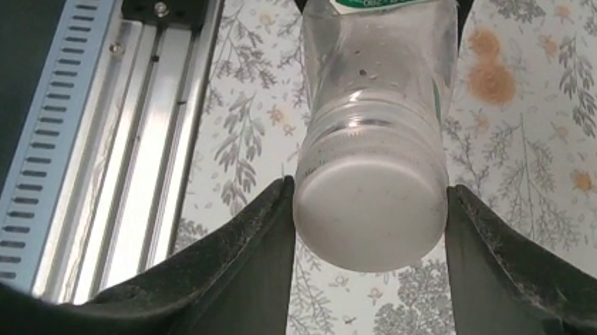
Along the tool's pointing axis, how far past the tip is the colourless bottle?
~0.04m

from the fingertips, is the white cap under 0.026m away
Return a boolean.
True

